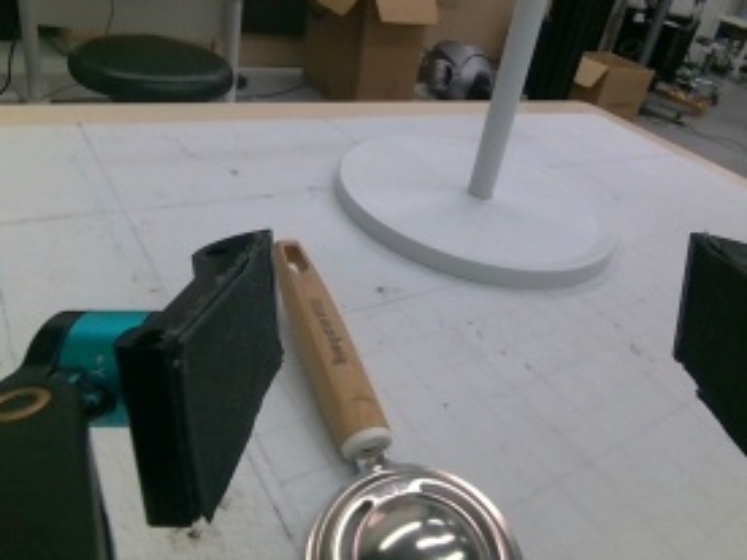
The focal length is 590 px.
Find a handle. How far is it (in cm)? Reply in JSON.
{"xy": [339, 382], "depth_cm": 23.9}
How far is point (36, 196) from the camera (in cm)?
33.7
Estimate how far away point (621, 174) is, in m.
0.587
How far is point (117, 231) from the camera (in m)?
0.325
